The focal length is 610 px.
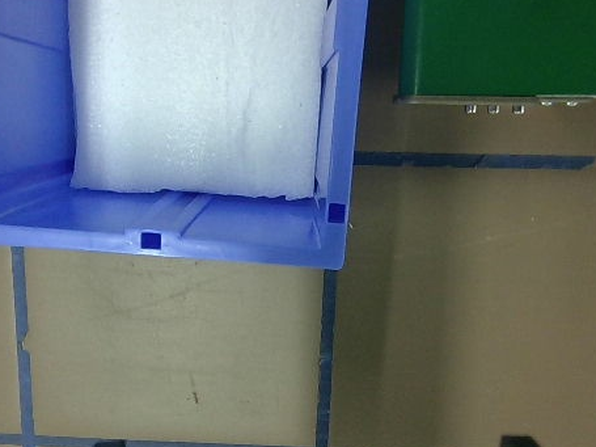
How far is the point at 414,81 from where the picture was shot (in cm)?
36.7

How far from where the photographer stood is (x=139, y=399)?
0.505 metres

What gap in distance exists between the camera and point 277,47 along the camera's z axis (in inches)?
15.55

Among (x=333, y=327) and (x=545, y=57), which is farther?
(x=333, y=327)

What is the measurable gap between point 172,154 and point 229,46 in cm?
8.1

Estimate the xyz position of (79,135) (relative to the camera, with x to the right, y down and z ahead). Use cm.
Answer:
(-14.9, -6.0, 41.2)

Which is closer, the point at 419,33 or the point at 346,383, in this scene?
the point at 419,33

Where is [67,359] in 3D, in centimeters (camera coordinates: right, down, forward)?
(-19.1, 11.3, 49.7)

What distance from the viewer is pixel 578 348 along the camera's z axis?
0.492 meters

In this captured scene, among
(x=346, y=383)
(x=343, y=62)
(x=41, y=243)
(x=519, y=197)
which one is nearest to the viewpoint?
(x=343, y=62)

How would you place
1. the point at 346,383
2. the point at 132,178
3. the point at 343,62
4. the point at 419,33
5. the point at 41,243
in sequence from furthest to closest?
the point at 346,383
the point at 132,178
the point at 419,33
the point at 41,243
the point at 343,62

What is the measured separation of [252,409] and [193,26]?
1.000 ft

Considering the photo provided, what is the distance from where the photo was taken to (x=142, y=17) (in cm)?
39.3

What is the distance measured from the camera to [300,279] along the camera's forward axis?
0.478m

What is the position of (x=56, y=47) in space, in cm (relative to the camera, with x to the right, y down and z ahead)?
(-15.8, -11.5, 39.8)

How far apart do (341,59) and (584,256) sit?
0.280 m

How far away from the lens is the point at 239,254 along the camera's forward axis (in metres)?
0.328

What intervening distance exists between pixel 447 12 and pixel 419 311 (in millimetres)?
228

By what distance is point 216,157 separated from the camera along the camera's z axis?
413 millimetres

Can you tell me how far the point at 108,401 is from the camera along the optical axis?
1.661 ft

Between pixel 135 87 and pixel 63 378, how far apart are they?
256 mm

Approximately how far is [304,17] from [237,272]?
196 millimetres

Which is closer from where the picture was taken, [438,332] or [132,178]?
[132,178]
